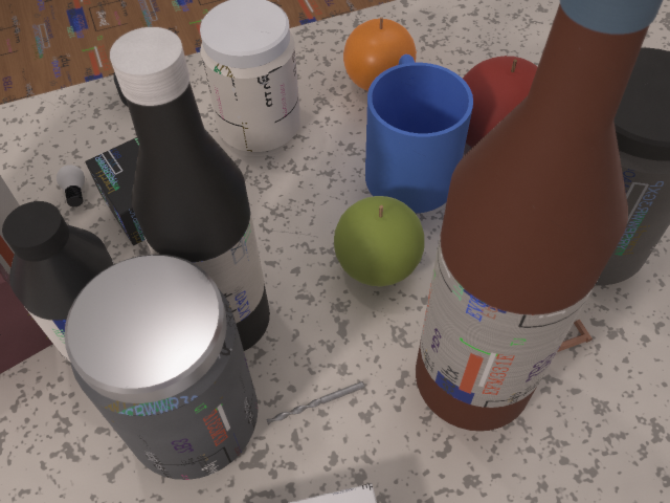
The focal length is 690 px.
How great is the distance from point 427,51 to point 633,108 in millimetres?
278

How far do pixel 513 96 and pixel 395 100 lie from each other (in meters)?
0.086

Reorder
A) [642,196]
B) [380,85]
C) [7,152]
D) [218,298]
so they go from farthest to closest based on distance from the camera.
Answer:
1. [7,152]
2. [380,85]
3. [642,196]
4. [218,298]

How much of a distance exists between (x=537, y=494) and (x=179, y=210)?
265 mm

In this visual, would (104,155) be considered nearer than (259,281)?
No

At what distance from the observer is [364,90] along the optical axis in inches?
23.77

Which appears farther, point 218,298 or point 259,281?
point 259,281

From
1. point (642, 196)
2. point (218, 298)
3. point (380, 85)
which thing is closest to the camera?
point (218, 298)

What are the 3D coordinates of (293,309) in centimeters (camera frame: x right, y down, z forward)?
(-2.9, 4.1, 48.3)

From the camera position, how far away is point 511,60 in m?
0.519

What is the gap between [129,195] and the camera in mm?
493

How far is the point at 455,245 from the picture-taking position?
30.4 centimetres

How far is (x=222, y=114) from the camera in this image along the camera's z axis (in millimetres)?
535

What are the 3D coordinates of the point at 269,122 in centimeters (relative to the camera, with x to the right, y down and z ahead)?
(-5.0, -10.0, 53.4)

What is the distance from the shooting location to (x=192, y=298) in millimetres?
338

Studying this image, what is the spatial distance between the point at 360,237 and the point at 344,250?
1.6cm

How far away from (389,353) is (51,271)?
217mm

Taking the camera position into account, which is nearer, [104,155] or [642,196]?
[642,196]

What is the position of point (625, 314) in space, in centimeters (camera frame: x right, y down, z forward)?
(20.0, 4.4, 47.7)

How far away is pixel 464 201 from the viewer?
0.289m

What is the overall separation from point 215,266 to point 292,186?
182mm

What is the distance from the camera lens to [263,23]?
1.629 feet

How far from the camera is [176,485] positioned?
417 millimetres
